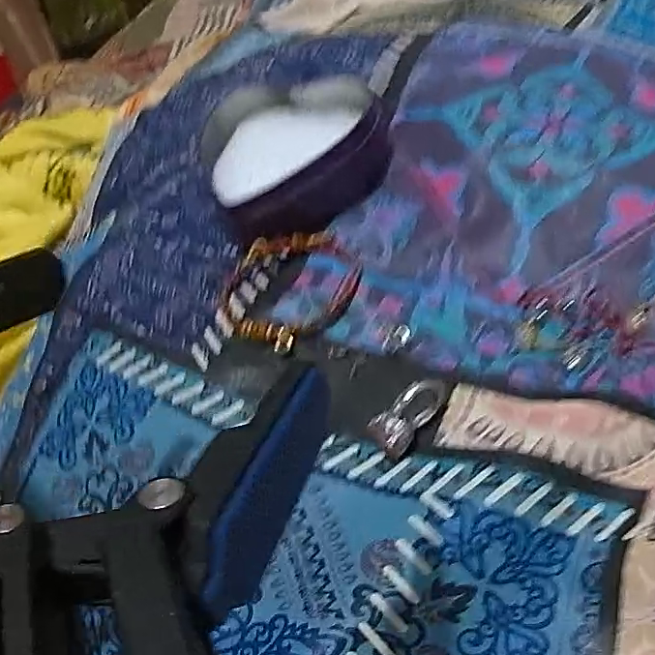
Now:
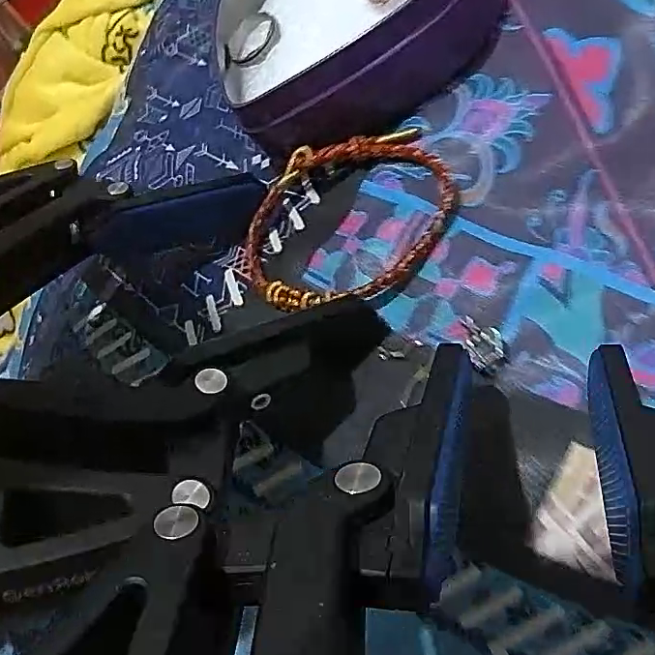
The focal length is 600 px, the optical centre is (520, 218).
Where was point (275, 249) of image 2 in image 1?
[249, 300]
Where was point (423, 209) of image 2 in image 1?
[350, 271]
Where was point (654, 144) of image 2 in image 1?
[488, 224]
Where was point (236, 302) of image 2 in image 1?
[228, 333]
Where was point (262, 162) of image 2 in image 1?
[232, 249]
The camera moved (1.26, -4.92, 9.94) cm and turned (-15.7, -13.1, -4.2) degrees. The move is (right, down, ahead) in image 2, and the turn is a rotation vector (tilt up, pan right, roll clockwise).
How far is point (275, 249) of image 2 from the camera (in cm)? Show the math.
Match in image 1: (249, 300)
Lens distortion: too large to triangulate
Estimated depth ≈ 16.4 cm
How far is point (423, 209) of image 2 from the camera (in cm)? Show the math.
Match in image 1: (350, 271)
Lens distortion: small
Corrected for the turn = (350, 271) rotated by (15.7, 13.1, 4.2) degrees = (493, 98)
Parallax in y = 98 - 209 = -111 px
Pixels from centre = 98 - 218 = -120 px
Depth = (focal length × move down - pixels from centre × move ahead) / parallax = (600 × (-4.92) - (-120) × 9.94) / (-111) = (-2952 - (-1192.8)) / (-111) = -1759.2 / (-111) = 15.8 cm
